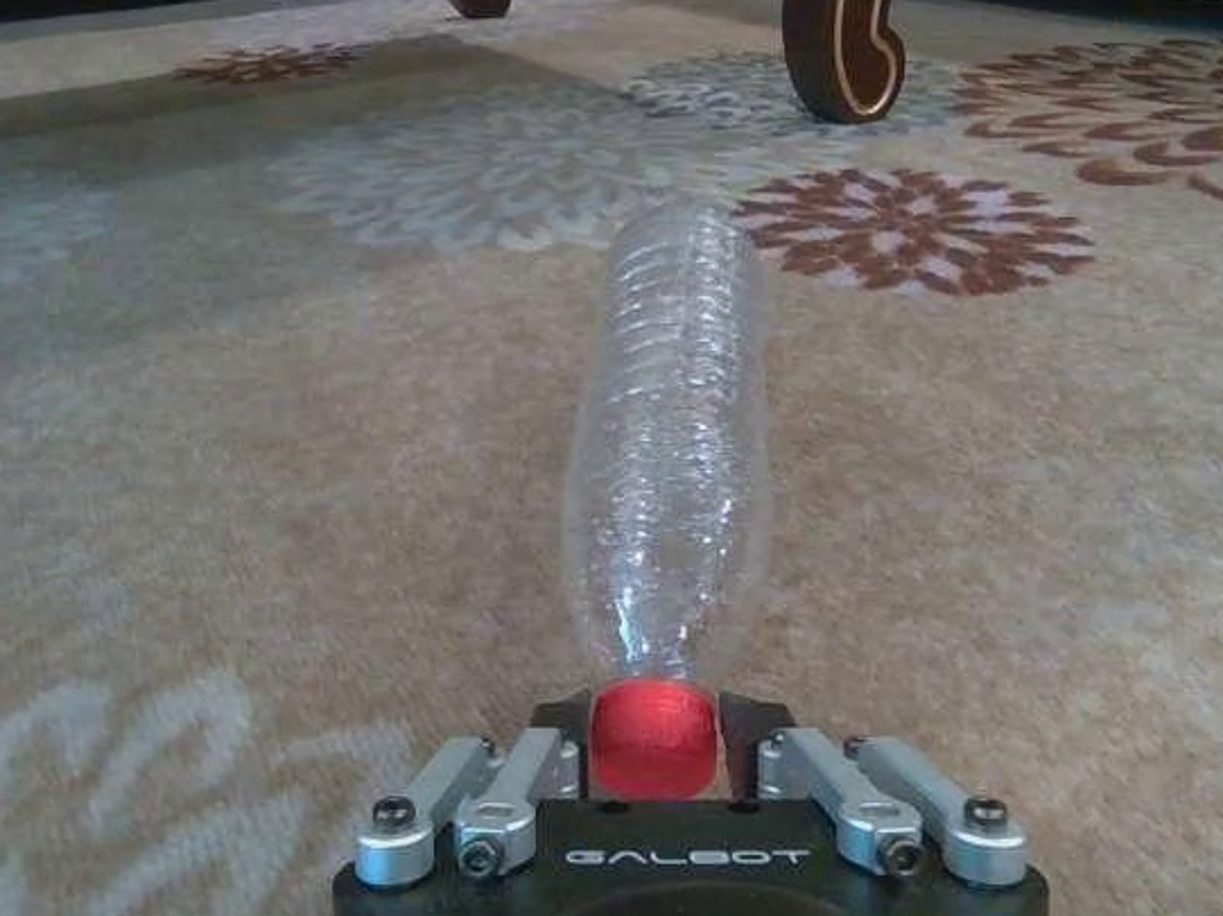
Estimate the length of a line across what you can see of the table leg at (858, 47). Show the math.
Physical size ≈ 10.0 cm
Edge pixels: (783, 47), (903, 47)
Size in the image = 903 - 783 = 120 px
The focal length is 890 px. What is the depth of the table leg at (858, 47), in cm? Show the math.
Distance = focal length × physical size / size in the image = 890 × 10.0 / 120 = 74.2 cm
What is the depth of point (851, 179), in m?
0.613
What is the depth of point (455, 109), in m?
0.806
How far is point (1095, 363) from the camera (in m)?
0.400
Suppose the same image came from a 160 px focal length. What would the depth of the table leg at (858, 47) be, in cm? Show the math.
Distance = focal length × physical size / size in the image = 160 × 10.0 / 120 = 13.3 cm
